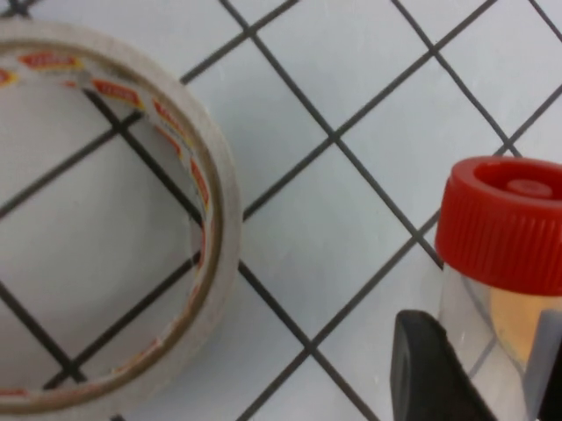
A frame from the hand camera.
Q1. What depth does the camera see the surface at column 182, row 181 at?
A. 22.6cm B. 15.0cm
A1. B. 15.0cm

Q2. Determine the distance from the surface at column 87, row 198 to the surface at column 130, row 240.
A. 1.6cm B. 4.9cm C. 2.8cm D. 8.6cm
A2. A. 1.6cm

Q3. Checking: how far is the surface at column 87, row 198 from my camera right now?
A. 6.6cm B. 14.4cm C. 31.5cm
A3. B. 14.4cm

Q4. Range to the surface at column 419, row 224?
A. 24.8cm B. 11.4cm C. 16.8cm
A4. C. 16.8cm

